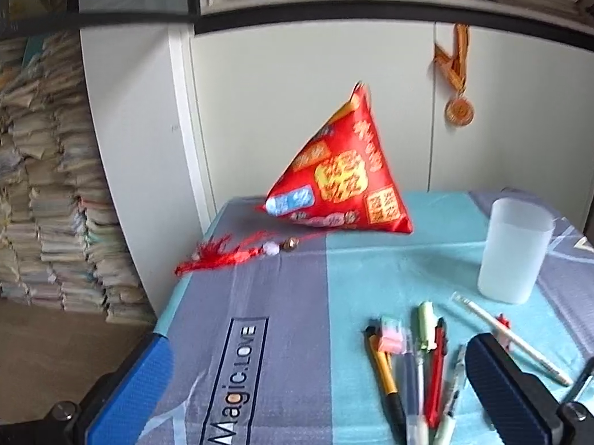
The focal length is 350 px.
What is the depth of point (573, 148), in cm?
74.0
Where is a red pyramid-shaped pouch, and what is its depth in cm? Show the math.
Location: (339, 181)
Edges: (266, 197), (385, 158)
Span in pixels = sqrt((385 - 266)**2 + (197 - 158)**2) = 125 px
Real span ~ 16.2 cm
Distance from the camera = focal length * real span / span in pixels = 350 * 16.2 / 125 = 45.4 cm
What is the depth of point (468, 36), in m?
0.622
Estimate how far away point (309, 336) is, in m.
0.328
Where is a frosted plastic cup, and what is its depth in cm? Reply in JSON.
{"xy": [520, 230], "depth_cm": 30.3}
